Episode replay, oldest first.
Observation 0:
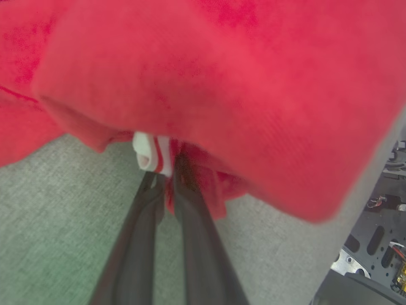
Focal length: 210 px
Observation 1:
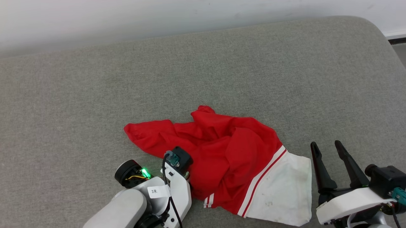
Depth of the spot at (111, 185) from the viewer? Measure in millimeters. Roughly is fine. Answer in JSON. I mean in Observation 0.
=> {"estimate_mm": 85}
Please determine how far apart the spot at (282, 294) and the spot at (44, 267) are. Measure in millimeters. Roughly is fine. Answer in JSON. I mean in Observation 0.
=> {"estimate_mm": 128}
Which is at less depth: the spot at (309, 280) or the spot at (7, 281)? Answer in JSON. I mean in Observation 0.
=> {"estimate": "spot at (7, 281)"}
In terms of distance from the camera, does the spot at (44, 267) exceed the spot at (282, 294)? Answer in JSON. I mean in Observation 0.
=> {"estimate": false}
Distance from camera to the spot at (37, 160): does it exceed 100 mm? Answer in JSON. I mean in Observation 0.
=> {"estimate": false}
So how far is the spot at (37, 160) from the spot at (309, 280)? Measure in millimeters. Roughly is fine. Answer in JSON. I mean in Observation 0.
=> {"estimate_mm": 167}
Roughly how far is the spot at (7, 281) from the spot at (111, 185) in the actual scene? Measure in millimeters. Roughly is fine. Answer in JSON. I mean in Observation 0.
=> {"estimate_mm": 56}
